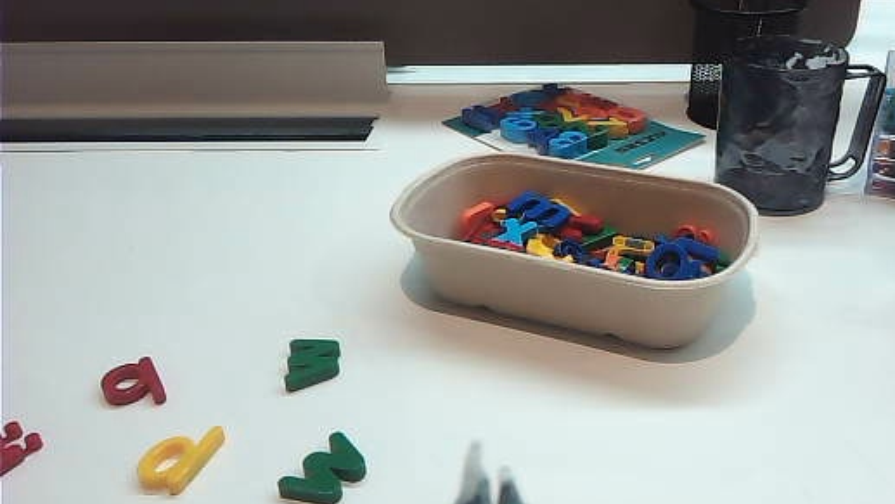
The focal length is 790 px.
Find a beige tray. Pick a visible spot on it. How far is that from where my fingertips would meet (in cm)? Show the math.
Where the fingertips would meet: pixel (490, 494), depth ≈ 9.6 cm
Beige tray: pixel (651, 312), depth ≈ 35.9 cm
Forward = object depth − fingertip depth = 35.9 − 9.6 = 26.3 cm
Right of the fingertips ≈ 4.9 cm
Down from the fingertips ≈ 2.0 cm
Straight-line distance = √(forward² + right² + down²) = √(26.3² + 4.9² + 2.0²) = 26.8 cm
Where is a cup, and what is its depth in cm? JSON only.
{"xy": [783, 82], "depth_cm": 46.1}
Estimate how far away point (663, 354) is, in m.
0.378
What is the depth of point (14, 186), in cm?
54.8
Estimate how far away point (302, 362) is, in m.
0.364
